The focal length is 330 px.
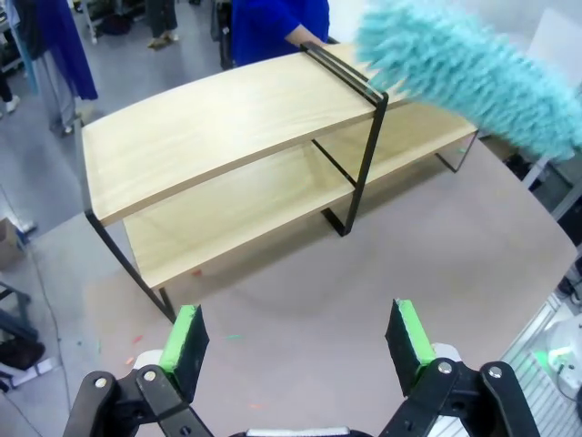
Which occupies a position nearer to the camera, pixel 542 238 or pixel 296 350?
pixel 296 350

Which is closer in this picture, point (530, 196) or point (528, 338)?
point (528, 338)

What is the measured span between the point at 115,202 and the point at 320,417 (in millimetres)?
482

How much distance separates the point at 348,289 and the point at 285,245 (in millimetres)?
164

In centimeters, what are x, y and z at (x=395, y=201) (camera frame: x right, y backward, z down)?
(25.6, -78.3, -5.3)

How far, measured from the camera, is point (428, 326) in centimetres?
61.4

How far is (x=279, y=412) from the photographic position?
520 mm

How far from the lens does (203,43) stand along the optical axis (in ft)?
9.367

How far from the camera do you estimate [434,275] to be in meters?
0.678

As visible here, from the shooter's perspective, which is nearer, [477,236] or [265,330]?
[265,330]

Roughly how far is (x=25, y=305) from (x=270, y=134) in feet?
6.012

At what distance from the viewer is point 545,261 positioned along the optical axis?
69.8cm

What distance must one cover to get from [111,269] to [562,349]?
1.901 metres

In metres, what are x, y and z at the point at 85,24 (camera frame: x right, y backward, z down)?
(-2.837, -3.306, -2.743)

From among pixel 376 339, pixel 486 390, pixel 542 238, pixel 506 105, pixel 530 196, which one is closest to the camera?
pixel 486 390

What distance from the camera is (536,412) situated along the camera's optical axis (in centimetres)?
59.7

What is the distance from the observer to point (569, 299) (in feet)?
2.548

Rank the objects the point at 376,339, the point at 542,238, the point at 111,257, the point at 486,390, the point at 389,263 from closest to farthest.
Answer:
the point at 486,390 → the point at 376,339 → the point at 389,263 → the point at 542,238 → the point at 111,257

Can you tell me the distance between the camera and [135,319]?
1.979 feet

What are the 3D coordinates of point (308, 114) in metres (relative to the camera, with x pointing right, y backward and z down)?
(0.024, -0.432, -0.148)

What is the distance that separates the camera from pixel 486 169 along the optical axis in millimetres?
865

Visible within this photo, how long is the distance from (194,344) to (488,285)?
2.441 ft

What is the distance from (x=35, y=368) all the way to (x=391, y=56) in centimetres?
188.7
